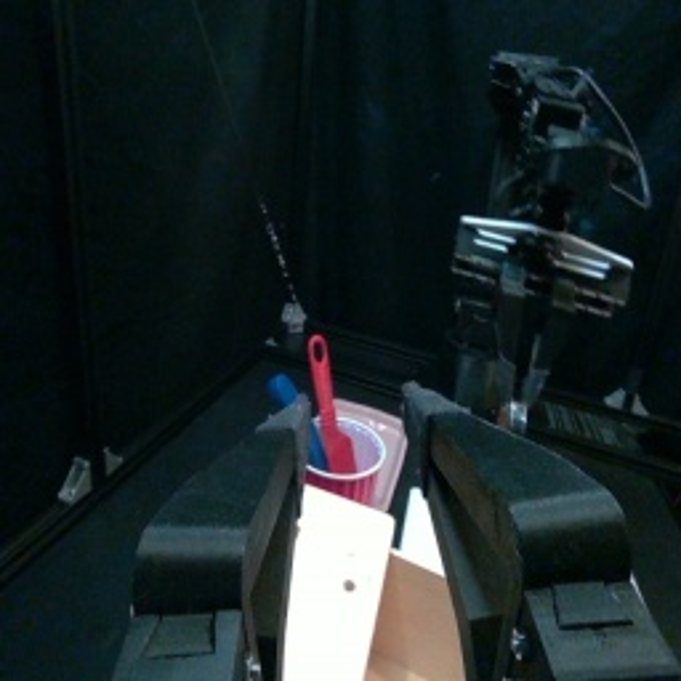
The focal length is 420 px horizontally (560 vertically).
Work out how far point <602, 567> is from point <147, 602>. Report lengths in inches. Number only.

3.1

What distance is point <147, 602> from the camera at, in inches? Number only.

2.8

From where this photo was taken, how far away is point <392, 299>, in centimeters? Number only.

73.0

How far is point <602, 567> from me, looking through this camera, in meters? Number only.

0.071

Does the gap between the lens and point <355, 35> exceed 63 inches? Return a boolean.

false

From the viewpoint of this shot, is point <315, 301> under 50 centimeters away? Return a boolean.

false

